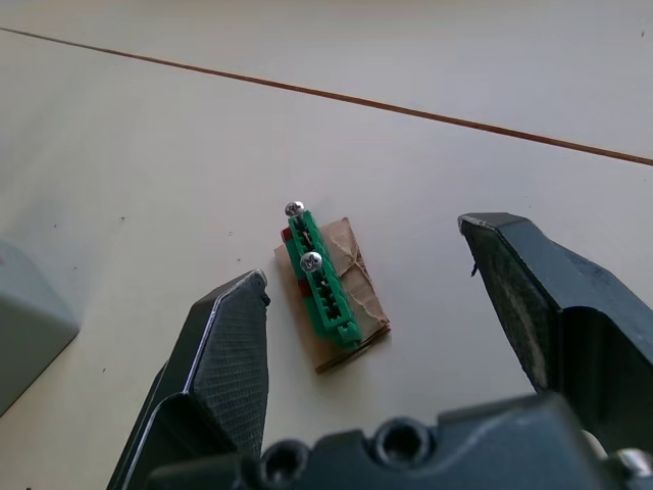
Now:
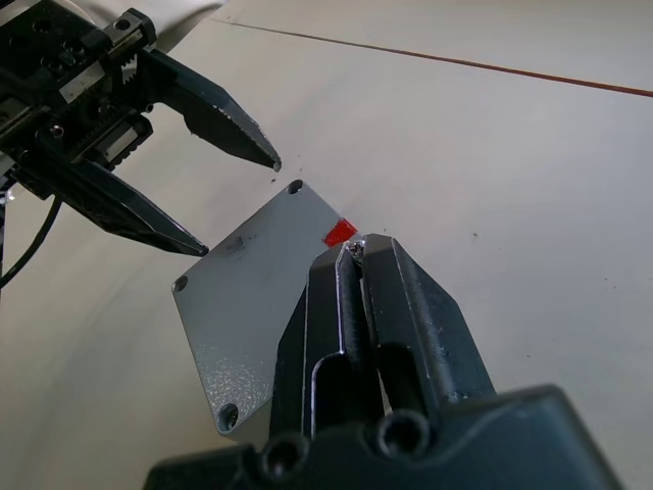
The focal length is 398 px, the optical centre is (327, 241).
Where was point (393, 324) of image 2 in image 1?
on the gripper
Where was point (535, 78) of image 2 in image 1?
out of view
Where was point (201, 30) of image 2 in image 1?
out of view
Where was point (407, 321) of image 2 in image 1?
on the gripper
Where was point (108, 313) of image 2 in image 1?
out of view
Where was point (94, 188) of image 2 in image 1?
moved
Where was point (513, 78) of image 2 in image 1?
out of view
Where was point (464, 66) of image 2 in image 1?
out of view
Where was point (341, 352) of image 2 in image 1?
on the gripper
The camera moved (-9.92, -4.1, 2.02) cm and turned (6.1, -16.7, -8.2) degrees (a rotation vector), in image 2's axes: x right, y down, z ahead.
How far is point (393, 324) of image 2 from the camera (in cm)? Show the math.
In image 1: it moves with the camera, so can't triangulate
Depth by eye ≈ 6.4 cm
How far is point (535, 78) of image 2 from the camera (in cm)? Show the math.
In image 1: out of view, so can't triangulate
Depth by eye ≈ 23.3 cm
